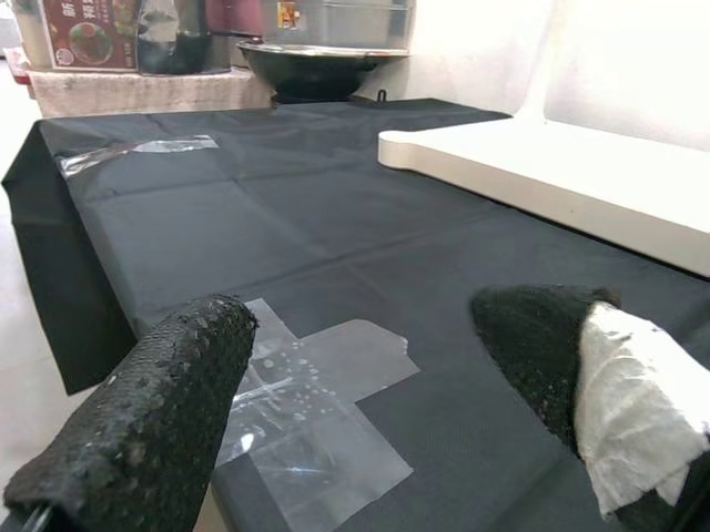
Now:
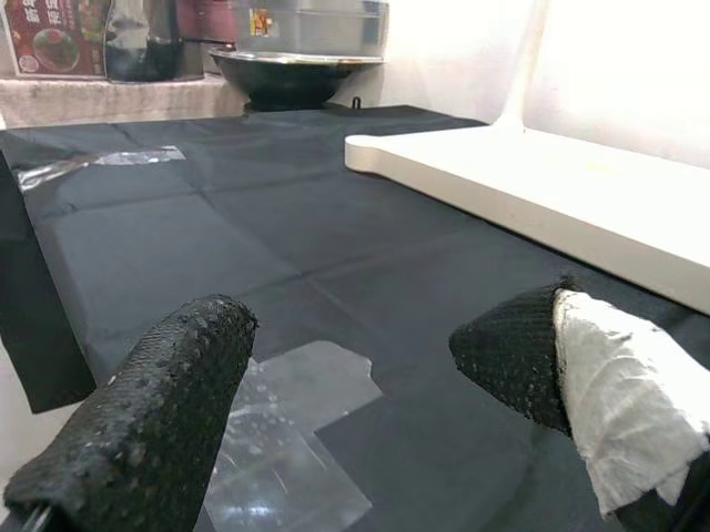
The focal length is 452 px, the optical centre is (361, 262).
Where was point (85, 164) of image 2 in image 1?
[124, 152]
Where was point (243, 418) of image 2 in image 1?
[286, 388]
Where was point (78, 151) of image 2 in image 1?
[116, 139]
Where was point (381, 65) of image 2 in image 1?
[406, 58]
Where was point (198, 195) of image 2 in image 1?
[232, 182]
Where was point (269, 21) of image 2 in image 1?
[296, 14]
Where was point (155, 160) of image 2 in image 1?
[190, 148]
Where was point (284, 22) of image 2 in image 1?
[311, 15]
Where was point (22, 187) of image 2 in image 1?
[66, 173]
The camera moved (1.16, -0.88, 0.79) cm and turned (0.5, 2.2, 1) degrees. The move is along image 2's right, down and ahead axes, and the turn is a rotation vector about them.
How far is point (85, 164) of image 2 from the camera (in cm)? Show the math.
Match in image 1: (124, 152)
Lens distortion: small
Corrected for the turn = (124, 152) rotated by (-0.5, -2.2, -1) degrees = (100, 158)
Parallax in x = 100 - 85 = 15 px
Pixels from centre = 100 - 361 = -261 px
Depth = (focal length × move right - pixels from centre × move ahead) / parallax = (452 × 1.16 - (-261) × 0.79) / 15 = (524.32 - (-206.19)) / 15 = 730.51 / 15 = 48.7 cm
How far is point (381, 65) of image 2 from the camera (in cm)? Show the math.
Match in image 1: (406, 58)
Lens distortion: small
Corrected for the turn = (406, 58) rotated by (-0.5, -2.2, -1) degrees = (385, 63)
Parallax in x = 385 - 381 = 4 px, too small to triangulate
Depth by eye ≈ 108.0 cm
